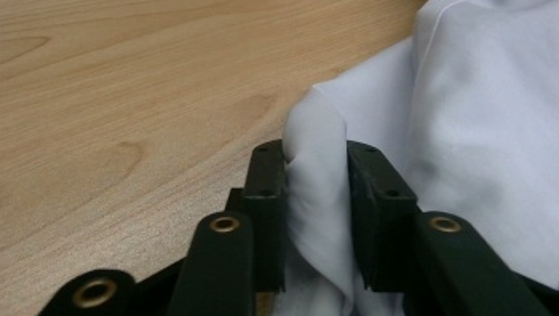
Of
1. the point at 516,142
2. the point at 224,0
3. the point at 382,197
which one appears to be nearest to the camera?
the point at 382,197

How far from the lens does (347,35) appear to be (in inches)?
6.11

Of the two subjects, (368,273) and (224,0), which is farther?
(224,0)

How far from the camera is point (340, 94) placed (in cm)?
12.2

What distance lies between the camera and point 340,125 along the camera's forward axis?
0.102 metres

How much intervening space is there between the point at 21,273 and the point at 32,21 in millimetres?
102

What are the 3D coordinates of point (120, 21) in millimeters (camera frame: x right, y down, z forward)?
(-67, -57, 144)

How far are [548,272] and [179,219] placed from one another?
0.101 m

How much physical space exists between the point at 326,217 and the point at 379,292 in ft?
0.068

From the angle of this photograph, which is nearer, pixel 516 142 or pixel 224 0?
pixel 516 142

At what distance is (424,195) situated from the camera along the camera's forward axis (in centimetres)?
9.7

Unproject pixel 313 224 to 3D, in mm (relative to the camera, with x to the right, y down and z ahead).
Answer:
(9, 16, 86)

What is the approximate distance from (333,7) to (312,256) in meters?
0.126

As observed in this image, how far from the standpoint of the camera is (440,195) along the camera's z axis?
0.314ft

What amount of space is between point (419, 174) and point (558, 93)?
63mm

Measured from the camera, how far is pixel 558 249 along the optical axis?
9.0 centimetres

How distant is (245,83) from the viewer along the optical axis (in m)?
0.135

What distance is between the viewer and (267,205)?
7.3 cm

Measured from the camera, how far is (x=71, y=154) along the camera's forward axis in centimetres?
11.3

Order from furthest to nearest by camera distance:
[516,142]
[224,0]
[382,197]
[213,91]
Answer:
[224,0] > [213,91] > [516,142] > [382,197]

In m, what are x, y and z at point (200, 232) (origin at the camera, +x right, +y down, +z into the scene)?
(-0.015, 0.014, 0.066)

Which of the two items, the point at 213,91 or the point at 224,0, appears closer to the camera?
the point at 213,91

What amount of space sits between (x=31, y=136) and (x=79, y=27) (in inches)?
2.08
